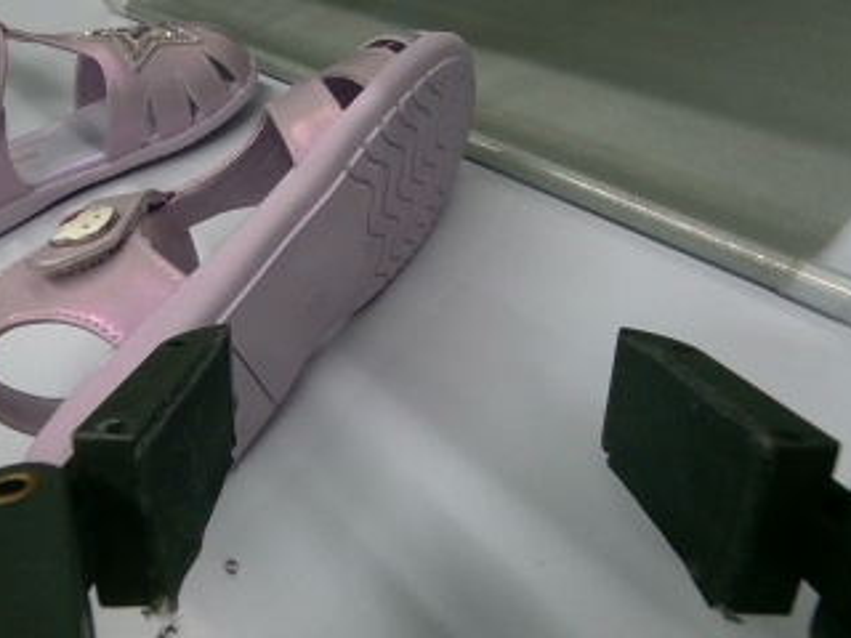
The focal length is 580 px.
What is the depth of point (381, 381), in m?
0.171
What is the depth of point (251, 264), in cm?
13.2
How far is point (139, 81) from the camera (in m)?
0.250
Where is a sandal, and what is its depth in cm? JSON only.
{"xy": [341, 168], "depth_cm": 14.1}
